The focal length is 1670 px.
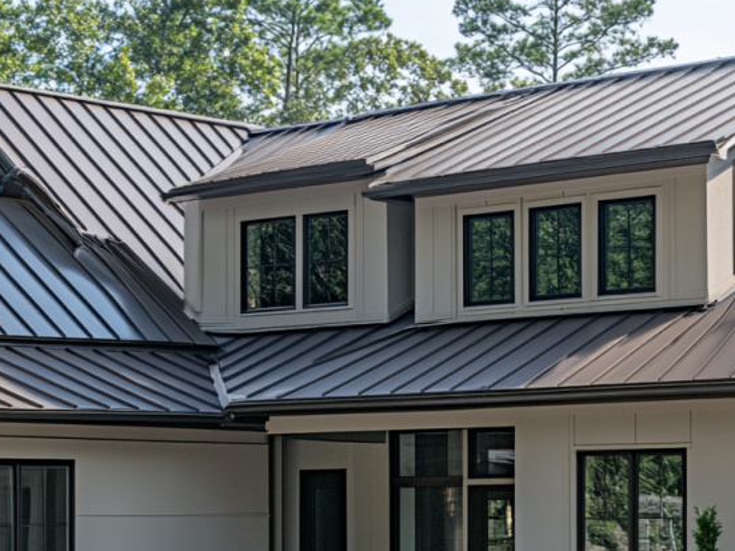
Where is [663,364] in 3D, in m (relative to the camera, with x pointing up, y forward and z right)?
(-0.96, 17.88, 3.18)

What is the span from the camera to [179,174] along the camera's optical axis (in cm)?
2706

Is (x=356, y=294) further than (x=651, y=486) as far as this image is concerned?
Yes

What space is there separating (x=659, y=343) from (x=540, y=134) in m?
4.60

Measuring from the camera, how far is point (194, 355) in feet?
75.4

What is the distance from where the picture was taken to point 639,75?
2452cm

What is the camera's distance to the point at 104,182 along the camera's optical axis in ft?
84.9

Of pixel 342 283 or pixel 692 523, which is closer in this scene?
pixel 692 523

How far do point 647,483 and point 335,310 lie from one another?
598cm

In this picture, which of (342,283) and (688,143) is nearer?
(688,143)

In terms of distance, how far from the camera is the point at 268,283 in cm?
2381

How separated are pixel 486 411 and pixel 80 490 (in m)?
5.07

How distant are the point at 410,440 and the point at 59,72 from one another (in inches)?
1206

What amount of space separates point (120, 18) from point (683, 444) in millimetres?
36560

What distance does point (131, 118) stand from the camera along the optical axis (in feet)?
92.5

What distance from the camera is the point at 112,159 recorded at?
87.4 ft

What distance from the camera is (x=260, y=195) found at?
23874 mm

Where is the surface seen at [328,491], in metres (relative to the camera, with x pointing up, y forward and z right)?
(-2.92, 22.41, -0.52)

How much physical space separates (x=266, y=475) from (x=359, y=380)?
2743mm

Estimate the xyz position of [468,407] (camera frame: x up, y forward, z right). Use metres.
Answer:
(-1.50, 18.93, 1.15)

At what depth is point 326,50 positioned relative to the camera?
5842 centimetres
